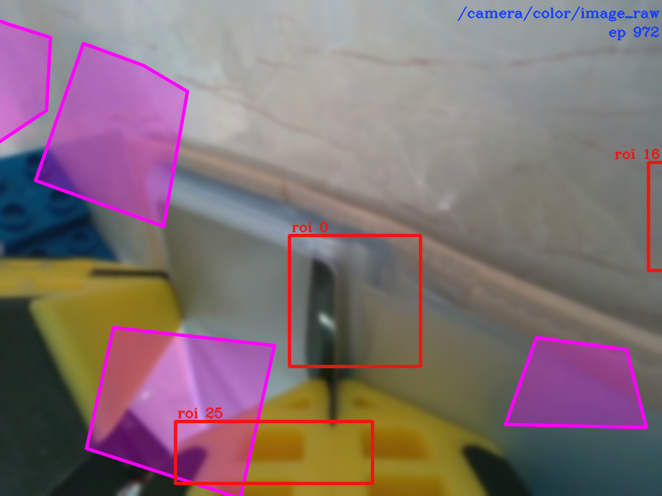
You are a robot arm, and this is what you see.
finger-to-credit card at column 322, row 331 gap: 2.1 cm
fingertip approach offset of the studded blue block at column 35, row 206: 7.6 cm
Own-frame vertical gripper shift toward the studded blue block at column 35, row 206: up
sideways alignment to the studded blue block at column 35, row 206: left: 11.2 cm
